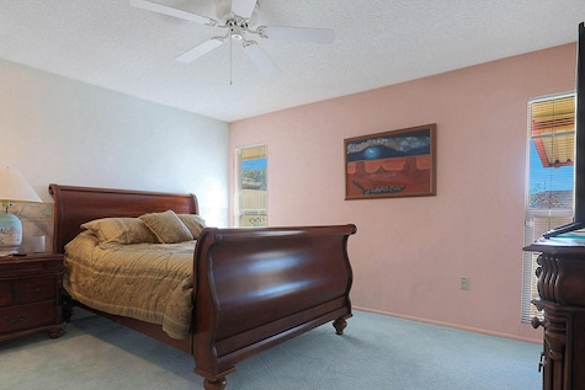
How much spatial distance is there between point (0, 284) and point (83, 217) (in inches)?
40.8

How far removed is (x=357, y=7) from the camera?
240 cm

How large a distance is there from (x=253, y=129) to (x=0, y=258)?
10.8ft

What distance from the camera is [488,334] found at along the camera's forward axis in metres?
3.03

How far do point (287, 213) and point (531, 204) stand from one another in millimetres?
2677

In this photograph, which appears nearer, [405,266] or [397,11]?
[397,11]

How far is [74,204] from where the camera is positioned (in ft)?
11.4

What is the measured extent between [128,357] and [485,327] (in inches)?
119

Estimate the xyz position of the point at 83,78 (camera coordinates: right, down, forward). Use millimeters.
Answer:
(-2174, -1204, 3603)

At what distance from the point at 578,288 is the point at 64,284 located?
12.2ft

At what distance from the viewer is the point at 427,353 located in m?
2.57

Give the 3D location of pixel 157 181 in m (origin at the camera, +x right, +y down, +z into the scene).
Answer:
(-1.71, -0.16, 4.32)

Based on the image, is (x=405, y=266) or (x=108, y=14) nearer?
(x=108, y=14)

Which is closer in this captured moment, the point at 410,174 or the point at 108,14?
the point at 108,14

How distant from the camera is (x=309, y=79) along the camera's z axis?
12.0 feet

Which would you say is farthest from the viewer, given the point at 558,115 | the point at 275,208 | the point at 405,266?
the point at 275,208

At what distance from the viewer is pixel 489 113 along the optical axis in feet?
10.5

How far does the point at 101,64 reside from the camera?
3.27 m

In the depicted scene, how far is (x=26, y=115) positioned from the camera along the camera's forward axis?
330 cm

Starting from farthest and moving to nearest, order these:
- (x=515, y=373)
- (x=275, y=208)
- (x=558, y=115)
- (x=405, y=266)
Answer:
(x=275, y=208)
(x=405, y=266)
(x=558, y=115)
(x=515, y=373)

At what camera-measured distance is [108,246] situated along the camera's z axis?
294 centimetres

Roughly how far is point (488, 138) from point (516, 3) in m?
1.18

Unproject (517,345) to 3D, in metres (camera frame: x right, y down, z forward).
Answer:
(1.85, 1.24, 2.77)
